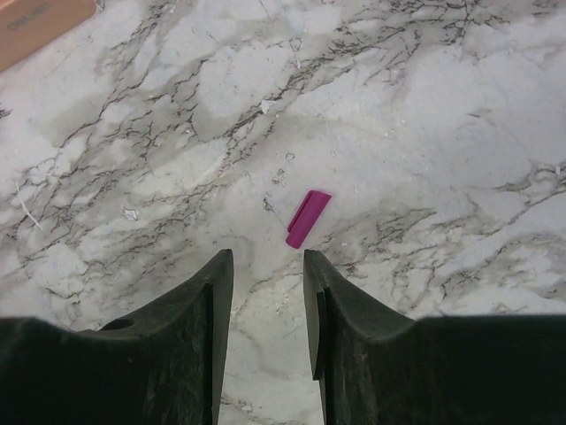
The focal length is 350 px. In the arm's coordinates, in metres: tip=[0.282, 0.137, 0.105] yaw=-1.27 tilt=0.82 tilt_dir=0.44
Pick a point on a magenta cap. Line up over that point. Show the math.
Magenta cap: at (315, 201)
Where the gripper would land: (290, 233)
Gap right in the picture ≈ 0.017 m
Gap up in the picture ≈ 0.021 m
Picture right, in the arm's axes = (cos(yaw), sin(yaw)) = (cos(-1.27), sin(-1.27)) = (0.296, -0.955)
Picture up, in the arm's axes = (-sin(yaw), cos(yaw)) = (0.955, 0.296)
Move = gap right × picture right + gap up × picture up = 0.017 × (0.296, -0.955) + 0.021 × (0.955, 0.296) = (0.025, -0.010) m
Goal = tip + move = (0.282, 0.137) + (0.025, -0.010) = (0.307, 0.127) m
Length of the move = √(0.025² + (-0.010)²) = 0.027 m
Lined up to begin with (within 0.02 m)? 0.027 ≥ 0.02, so no
